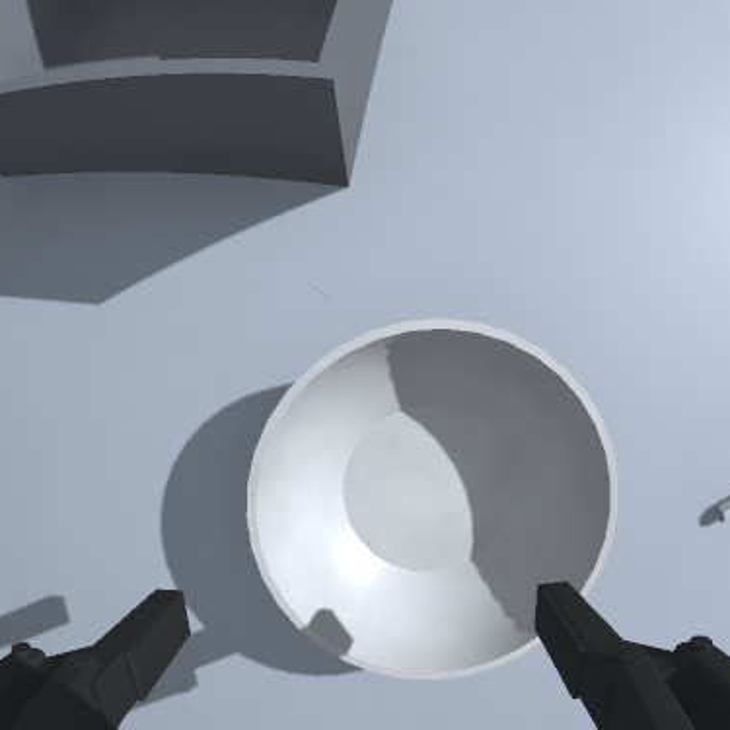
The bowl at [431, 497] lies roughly 7.4 centimetres from the fingertips.
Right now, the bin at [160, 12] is 25.8 centimetres from the gripper tips.
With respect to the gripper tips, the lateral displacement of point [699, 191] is 14.5 centimetres to the right.
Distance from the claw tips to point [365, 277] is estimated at 11.9 centimetres.
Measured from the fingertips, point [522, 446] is 9.3 centimetres away.
